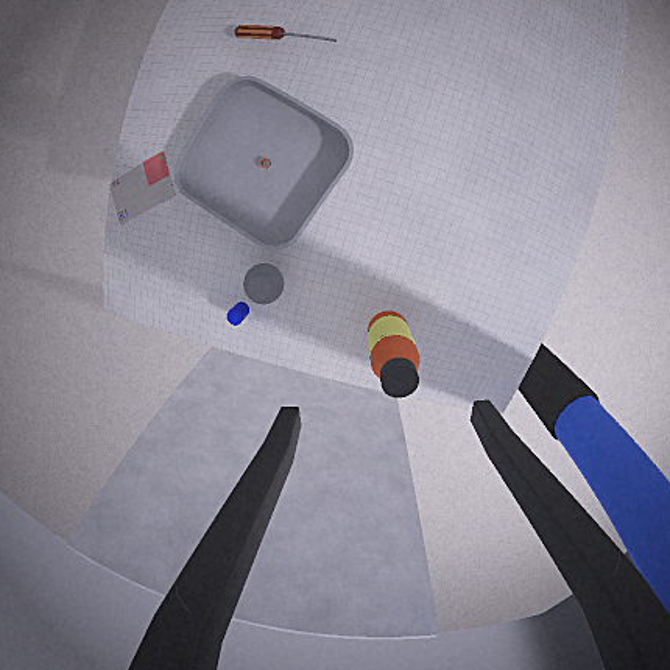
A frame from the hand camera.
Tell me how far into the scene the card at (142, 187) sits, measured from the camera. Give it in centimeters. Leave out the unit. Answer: 28.4
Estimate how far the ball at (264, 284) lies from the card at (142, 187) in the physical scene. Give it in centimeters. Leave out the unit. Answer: 18.8
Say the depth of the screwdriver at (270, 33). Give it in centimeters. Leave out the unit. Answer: 20.4
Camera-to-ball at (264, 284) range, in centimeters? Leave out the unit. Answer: 28.3
